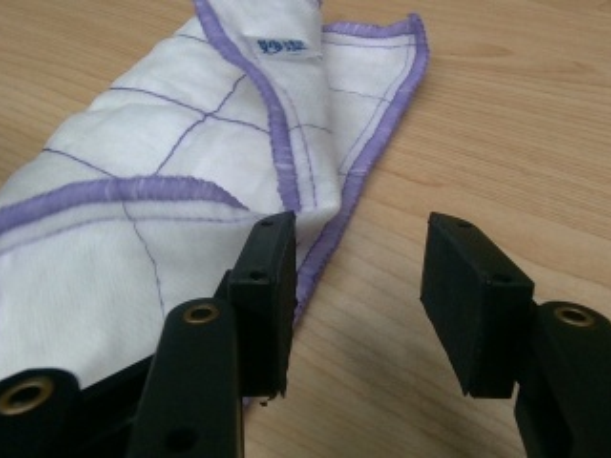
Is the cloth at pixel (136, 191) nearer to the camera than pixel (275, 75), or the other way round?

the cloth at pixel (136, 191)

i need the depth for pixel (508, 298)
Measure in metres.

about 0.065 metres

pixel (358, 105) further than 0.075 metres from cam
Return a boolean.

true

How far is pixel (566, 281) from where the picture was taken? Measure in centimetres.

about 13.0 centimetres

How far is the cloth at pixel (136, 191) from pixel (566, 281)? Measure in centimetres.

about 13.8 centimetres

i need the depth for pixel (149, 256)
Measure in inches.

about 4.6 inches

